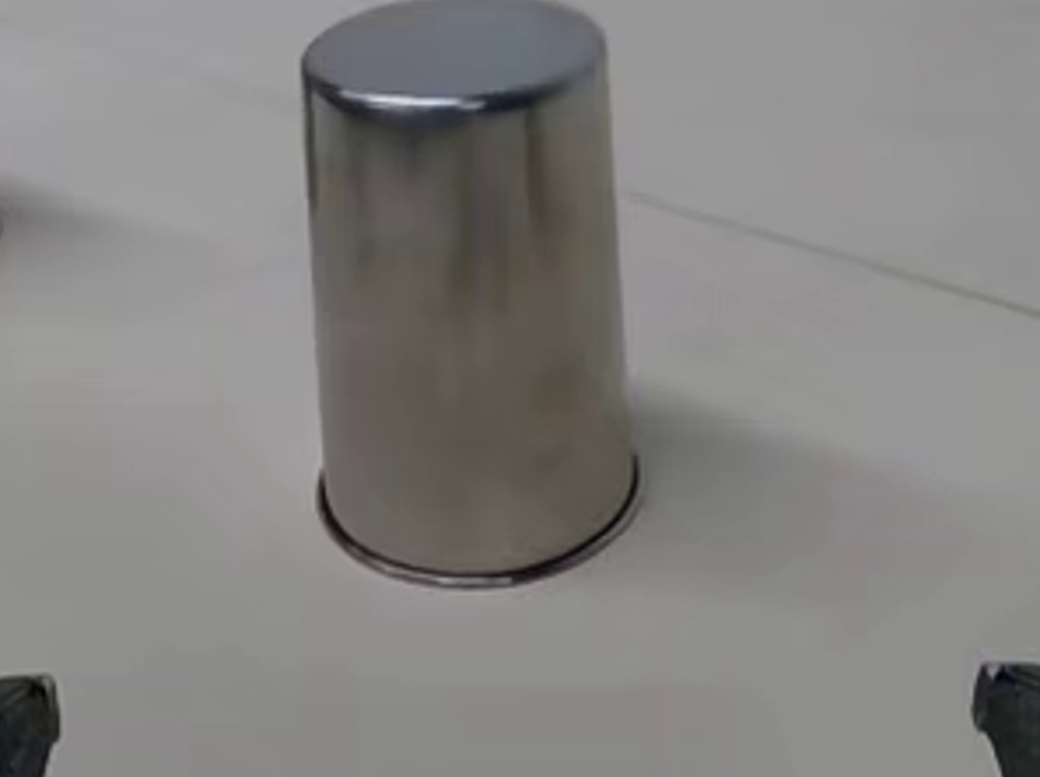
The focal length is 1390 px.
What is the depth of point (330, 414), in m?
0.23
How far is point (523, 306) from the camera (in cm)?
20.6
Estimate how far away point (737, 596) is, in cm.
22.3
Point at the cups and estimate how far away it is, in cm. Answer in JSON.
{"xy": [474, 299], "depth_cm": 20.4}
